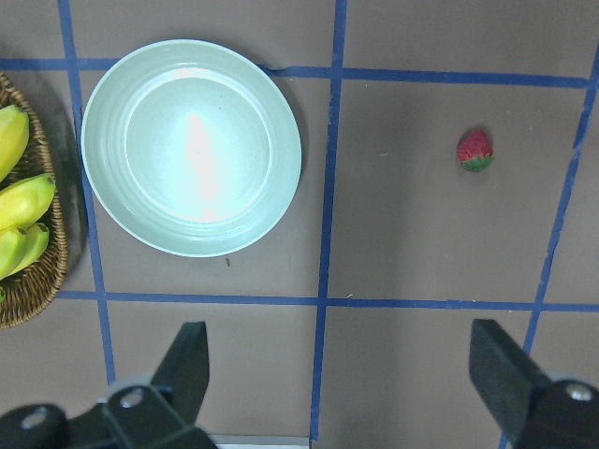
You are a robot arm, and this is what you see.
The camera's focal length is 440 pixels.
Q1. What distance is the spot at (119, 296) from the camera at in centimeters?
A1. roughly 47.1 cm

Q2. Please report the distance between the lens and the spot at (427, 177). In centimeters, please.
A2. roughly 43.1 cm

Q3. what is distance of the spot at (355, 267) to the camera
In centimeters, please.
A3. roughly 46.4 cm

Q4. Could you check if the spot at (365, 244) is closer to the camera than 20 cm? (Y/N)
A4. N

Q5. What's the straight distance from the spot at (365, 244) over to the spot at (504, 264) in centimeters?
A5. roughly 15.1 cm

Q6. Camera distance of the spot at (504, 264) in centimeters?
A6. roughly 46.6 cm

